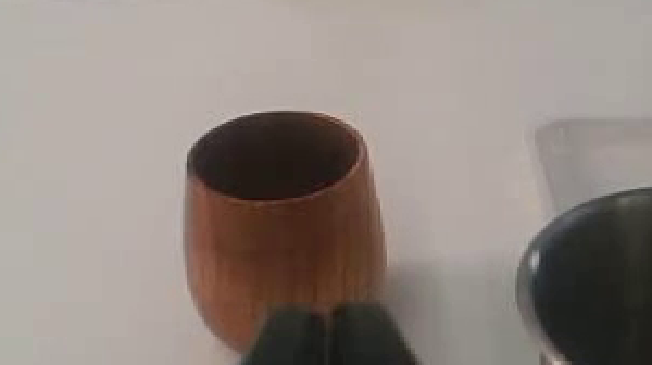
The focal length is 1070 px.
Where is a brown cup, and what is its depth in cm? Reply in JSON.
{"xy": [283, 222], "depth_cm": 35.5}
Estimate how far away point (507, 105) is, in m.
0.562
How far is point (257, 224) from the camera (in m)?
0.354
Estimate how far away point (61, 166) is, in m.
0.533
